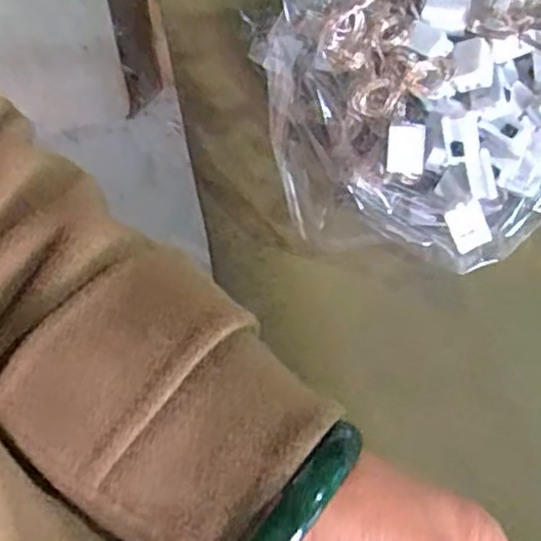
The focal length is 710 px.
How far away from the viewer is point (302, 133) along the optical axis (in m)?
0.388

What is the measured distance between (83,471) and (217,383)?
5.6 cm

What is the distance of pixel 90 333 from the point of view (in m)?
0.256

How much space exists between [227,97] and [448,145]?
172mm

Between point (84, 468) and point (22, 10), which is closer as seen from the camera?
point (84, 468)

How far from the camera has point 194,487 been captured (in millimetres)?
245

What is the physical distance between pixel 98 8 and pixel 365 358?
97.4 centimetres

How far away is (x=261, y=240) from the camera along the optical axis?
0.421 m

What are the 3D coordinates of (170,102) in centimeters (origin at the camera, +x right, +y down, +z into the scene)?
(-19.3, -32.5, 136.6)

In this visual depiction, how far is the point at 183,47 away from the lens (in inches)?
19.89

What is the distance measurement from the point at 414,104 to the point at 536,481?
0.200 m

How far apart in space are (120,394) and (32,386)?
0.032m

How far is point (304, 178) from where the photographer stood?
0.399 meters

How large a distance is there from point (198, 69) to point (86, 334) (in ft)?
0.953

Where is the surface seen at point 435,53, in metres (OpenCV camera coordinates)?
(0.087, -0.115, 0.366)

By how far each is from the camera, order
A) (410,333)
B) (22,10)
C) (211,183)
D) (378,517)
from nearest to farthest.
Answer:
(378,517) → (410,333) → (211,183) → (22,10)

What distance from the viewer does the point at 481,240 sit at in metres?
0.380

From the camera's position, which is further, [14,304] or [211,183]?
[211,183]

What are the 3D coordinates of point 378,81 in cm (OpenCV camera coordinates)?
(5.7, -10.1, 37.2)

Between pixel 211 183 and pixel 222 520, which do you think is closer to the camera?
pixel 222 520

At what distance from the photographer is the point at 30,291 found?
0.267 meters

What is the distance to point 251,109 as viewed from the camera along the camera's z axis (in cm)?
46.9

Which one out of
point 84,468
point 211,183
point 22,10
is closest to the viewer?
point 84,468
